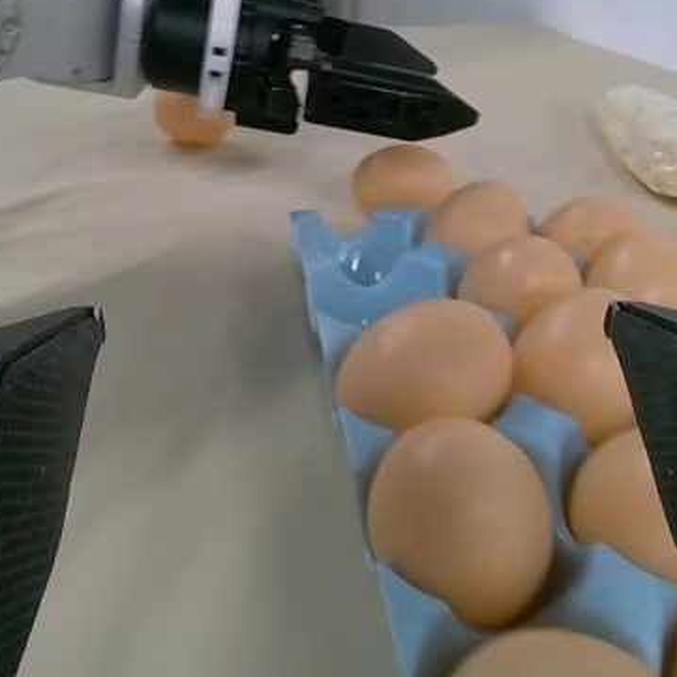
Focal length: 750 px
object width the egg at pixel <458, 516> = 1.7 inches
the egg at pixel <458, 516> range from camera = 6.3 inches
